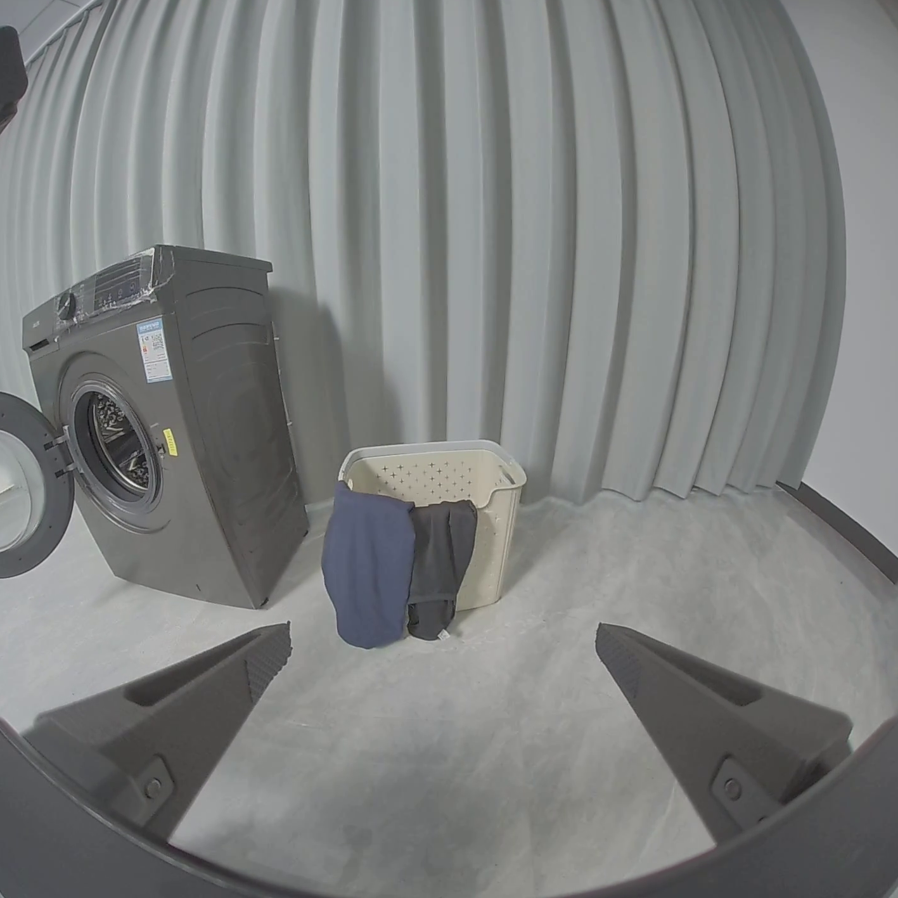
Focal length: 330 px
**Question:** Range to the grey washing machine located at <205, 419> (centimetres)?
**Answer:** 56.4cm

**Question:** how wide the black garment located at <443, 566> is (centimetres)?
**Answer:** 11.0cm

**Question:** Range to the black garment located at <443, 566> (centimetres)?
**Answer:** 61.9cm

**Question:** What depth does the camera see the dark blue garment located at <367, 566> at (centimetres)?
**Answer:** 59.8cm

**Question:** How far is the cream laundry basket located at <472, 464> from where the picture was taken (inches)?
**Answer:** 34.0in

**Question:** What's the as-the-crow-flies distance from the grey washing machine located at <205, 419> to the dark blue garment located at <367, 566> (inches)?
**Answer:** 16.9in

